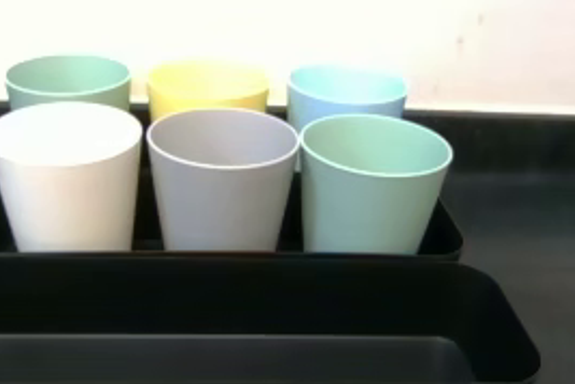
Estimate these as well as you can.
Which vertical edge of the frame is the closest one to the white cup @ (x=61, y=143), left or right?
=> Left
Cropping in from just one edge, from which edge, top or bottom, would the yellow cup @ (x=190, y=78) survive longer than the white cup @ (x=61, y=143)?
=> Bottom
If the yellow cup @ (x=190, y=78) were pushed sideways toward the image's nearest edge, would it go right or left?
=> Left
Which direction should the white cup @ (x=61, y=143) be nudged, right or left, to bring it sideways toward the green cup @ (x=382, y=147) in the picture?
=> Right
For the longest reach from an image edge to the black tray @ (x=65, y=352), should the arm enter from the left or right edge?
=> Right
